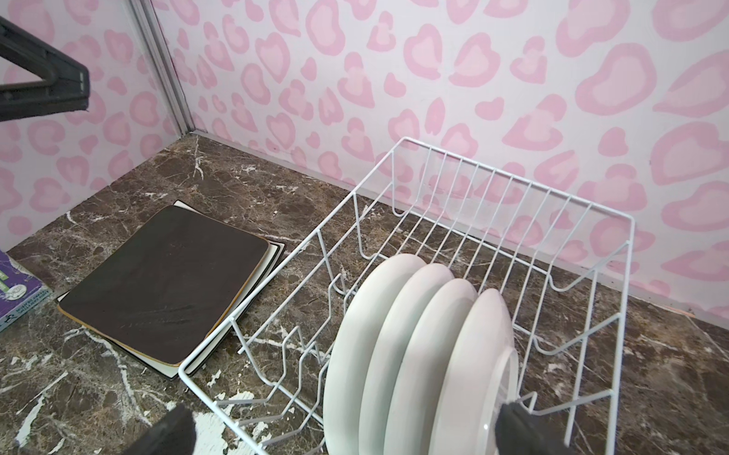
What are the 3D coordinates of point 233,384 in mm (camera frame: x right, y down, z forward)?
(-160, 180, 357)

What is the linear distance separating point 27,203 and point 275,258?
1.619ft

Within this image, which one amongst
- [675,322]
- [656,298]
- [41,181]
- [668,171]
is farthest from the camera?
[41,181]

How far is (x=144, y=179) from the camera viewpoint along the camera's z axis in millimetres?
600

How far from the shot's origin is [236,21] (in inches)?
21.67

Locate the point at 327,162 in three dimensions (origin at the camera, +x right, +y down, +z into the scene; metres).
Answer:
(-0.079, -0.124, 0.649)

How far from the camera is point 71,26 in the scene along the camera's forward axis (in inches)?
20.46

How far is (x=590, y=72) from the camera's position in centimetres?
39.4

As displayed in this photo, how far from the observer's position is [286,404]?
347 millimetres

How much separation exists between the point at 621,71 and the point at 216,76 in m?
0.666

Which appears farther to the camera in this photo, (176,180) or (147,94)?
(147,94)

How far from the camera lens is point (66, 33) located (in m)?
0.516

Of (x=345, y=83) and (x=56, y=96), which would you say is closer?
(x=56, y=96)

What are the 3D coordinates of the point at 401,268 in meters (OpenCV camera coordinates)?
(0.030, 0.033, 0.261)

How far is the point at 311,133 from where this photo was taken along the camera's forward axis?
0.623 metres

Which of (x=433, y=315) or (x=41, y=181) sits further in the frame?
(x=41, y=181)

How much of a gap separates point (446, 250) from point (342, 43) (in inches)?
13.80

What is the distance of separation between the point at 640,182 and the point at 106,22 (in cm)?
90.5

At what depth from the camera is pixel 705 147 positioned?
389mm

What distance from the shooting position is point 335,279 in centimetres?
44.5

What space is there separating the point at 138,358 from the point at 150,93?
56.6cm

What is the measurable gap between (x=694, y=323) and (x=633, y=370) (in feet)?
0.461

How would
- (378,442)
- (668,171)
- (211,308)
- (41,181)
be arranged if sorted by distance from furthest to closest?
(41,181), (668,171), (211,308), (378,442)
